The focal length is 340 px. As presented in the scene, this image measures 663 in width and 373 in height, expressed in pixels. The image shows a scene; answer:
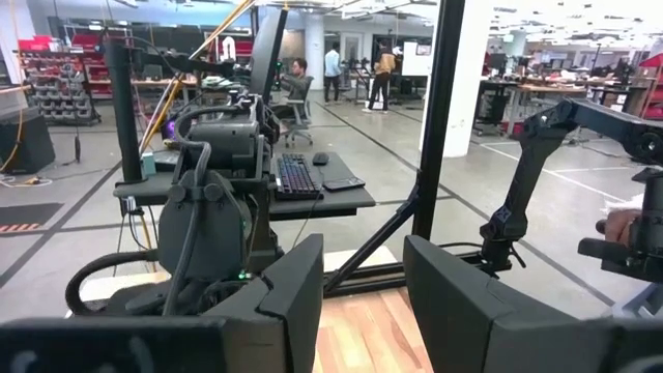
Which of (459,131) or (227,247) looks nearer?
(227,247)

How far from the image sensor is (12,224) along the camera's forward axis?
8.410 feet

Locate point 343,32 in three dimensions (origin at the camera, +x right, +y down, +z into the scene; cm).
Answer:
(14.3, -252.3, 537.5)

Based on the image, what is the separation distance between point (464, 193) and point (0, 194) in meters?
4.385

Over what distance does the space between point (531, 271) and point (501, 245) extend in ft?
5.932

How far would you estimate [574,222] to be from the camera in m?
2.986

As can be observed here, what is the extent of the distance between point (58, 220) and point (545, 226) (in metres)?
4.062

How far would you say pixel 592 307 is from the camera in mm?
2005

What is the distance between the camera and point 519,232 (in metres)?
0.802

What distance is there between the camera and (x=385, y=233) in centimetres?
76.2

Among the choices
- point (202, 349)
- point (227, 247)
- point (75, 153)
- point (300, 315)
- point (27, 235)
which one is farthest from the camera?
point (75, 153)

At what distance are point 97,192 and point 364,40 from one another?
4.312 meters

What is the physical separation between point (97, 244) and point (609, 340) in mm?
2930

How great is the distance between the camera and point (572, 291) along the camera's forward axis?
2.130 meters

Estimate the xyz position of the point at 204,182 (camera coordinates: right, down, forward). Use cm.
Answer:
(-9.6, -0.5, 24.7)

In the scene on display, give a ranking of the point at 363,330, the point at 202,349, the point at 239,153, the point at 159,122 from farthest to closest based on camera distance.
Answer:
the point at 159,122 → the point at 363,330 → the point at 239,153 → the point at 202,349

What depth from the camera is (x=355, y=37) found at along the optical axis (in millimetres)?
5411

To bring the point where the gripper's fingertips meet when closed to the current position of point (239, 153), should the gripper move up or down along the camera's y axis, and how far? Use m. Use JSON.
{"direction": "up", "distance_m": 0.052}

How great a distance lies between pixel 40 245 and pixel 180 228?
289.4cm

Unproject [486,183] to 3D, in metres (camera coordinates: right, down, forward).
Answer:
(1.660, -0.062, 3.656)

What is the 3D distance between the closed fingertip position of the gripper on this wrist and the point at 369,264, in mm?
767

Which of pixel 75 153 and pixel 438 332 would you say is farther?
pixel 75 153

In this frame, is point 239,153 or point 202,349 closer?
point 202,349

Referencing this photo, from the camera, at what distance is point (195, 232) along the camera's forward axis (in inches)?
9.24

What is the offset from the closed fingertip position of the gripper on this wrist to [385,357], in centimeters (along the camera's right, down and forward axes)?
(8.5, 29.4, 51.1)

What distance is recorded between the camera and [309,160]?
1.437m

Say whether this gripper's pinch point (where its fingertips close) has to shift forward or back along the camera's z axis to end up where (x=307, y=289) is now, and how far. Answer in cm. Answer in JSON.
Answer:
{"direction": "back", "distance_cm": 3.5}
